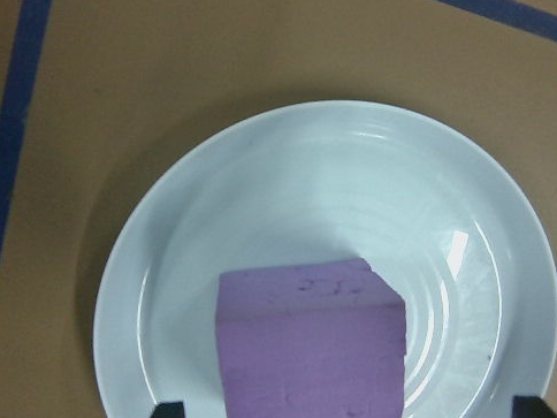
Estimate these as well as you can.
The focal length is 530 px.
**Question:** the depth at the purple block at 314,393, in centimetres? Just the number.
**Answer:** 16.5

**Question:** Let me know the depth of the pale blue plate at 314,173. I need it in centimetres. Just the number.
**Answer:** 21.6

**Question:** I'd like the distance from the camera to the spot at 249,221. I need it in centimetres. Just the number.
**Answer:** 21.7

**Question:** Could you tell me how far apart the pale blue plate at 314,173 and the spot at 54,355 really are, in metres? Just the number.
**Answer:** 0.130

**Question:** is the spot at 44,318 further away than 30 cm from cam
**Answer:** No.

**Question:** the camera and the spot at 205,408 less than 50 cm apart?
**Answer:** Yes.

